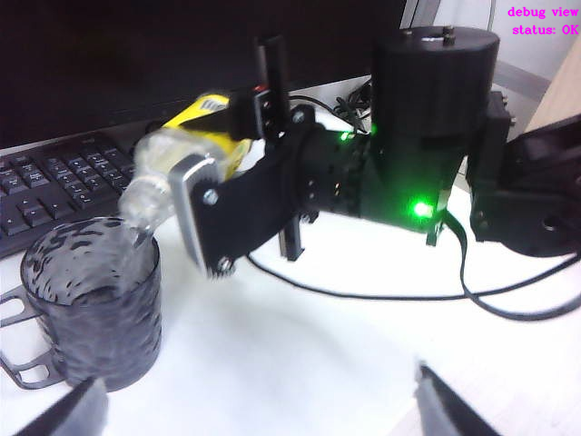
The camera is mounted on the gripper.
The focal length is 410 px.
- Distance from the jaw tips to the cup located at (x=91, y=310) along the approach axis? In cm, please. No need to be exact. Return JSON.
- {"result_cm": 11}
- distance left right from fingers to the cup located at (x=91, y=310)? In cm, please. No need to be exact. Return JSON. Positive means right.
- {"right_cm": -11}
